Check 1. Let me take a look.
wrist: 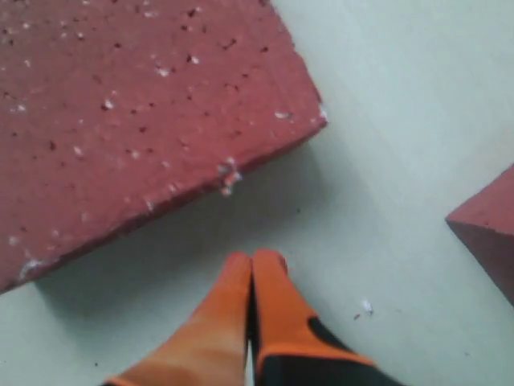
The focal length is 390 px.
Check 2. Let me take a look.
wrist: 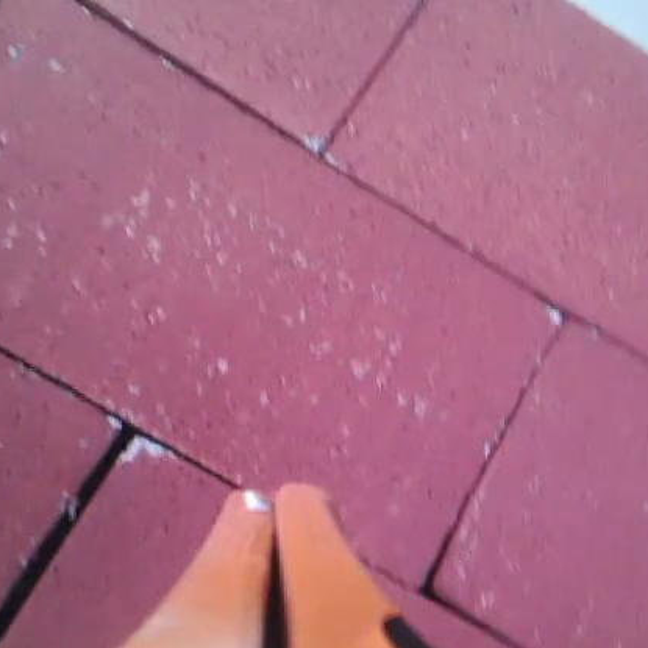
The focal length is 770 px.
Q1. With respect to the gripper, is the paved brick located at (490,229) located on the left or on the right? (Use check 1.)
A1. right

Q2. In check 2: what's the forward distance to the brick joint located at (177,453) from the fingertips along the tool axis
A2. 12.4 cm

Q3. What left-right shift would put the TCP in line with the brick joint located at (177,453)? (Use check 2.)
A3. left: 3.3 cm

